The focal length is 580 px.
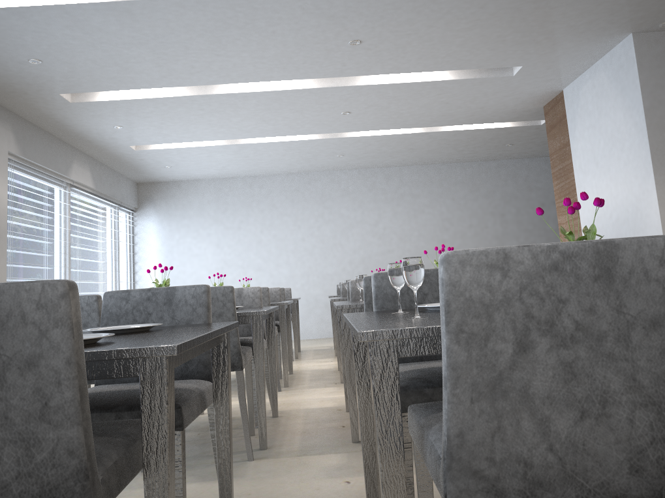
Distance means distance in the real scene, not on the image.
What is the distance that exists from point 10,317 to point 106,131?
5529mm

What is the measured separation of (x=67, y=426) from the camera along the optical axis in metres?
0.93

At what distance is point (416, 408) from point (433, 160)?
7.54m

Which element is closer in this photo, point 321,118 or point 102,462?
point 102,462

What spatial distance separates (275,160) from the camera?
7802 mm

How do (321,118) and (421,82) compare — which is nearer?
(421,82)

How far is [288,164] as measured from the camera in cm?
815

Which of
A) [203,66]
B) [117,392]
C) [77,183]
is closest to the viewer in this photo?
[117,392]

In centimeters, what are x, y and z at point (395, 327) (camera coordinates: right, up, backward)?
(12, -15, -110)

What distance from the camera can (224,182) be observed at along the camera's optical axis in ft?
28.8

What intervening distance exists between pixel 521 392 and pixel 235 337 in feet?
6.21

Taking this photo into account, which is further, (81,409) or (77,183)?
(77,183)

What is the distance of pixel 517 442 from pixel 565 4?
371 centimetres

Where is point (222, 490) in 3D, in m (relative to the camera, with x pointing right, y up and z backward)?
(-0.32, -0.70, -1.74)

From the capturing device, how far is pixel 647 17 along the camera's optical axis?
4.08 m

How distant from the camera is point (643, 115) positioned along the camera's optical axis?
4.30 metres

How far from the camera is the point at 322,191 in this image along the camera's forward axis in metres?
8.78

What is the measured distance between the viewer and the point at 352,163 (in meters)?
8.35

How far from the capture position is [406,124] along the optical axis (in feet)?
21.2

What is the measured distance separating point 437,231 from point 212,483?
687 cm

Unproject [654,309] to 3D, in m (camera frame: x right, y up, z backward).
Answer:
(0.47, -0.09, -0.86)

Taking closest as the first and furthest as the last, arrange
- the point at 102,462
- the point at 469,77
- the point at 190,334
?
the point at 102,462
the point at 190,334
the point at 469,77

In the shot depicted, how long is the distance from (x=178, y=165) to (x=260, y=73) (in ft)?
11.3
